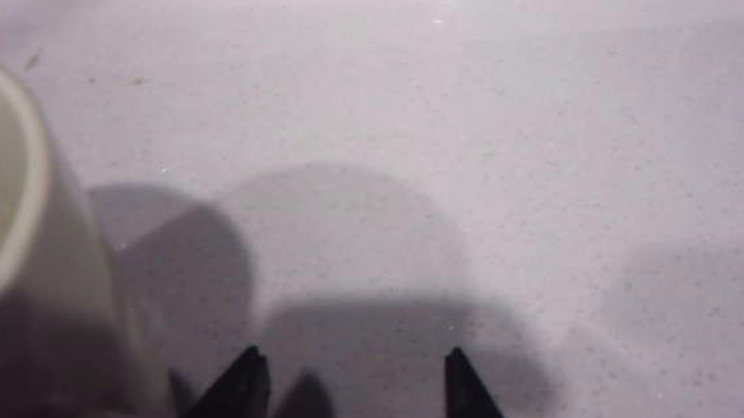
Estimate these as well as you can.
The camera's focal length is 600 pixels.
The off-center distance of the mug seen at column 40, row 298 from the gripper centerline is 0.04 m left.
